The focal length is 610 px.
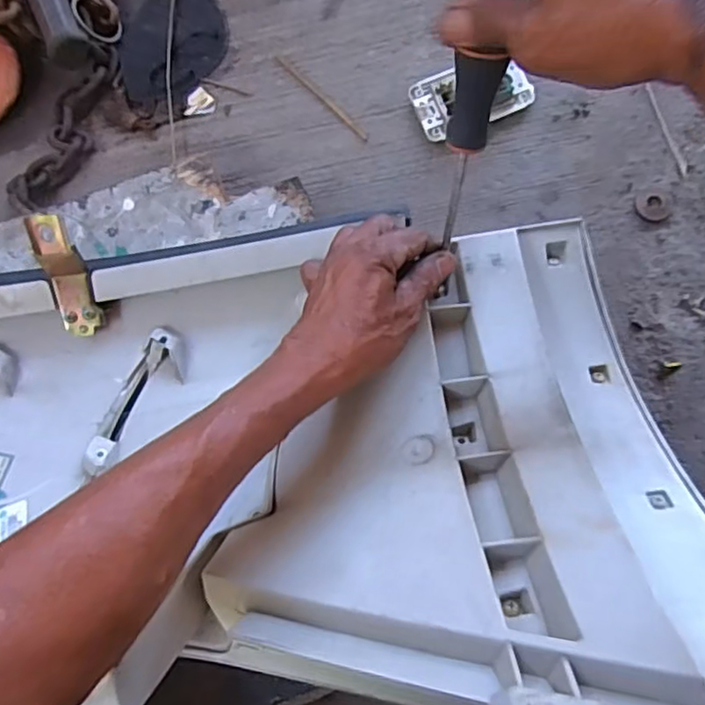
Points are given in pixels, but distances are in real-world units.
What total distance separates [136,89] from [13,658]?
20.96 inches

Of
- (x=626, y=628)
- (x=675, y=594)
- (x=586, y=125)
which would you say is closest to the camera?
(x=626, y=628)

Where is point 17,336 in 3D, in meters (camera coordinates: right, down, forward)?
(-0.252, -0.012, 0.469)

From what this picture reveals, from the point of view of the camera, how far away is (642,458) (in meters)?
0.41

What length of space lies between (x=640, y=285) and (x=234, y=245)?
367 millimetres

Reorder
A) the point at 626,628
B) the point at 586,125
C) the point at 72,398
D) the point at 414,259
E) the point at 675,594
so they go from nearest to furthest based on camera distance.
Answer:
1. the point at 626,628
2. the point at 675,594
3. the point at 414,259
4. the point at 72,398
5. the point at 586,125

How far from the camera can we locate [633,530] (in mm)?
370

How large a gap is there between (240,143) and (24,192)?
8.38 inches

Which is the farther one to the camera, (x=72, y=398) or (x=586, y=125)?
(x=586, y=125)

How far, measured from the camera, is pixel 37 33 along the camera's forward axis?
0.61m

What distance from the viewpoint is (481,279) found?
445 millimetres

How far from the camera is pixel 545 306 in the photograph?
462 millimetres

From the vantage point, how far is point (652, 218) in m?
0.56

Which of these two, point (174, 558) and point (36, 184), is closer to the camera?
point (174, 558)

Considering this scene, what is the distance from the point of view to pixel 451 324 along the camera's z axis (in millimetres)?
450

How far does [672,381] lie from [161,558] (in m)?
0.45

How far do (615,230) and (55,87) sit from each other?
1.852ft

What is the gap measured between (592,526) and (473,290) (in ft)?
0.60

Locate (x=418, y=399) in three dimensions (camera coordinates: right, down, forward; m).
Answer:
(0.046, 0.033, 0.425)

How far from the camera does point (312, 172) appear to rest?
0.59 metres

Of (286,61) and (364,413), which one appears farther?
(286,61)

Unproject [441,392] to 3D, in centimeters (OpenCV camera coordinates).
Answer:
(6.3, 2.7, 42.6)

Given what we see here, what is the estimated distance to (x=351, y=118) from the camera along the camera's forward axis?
0.60 m
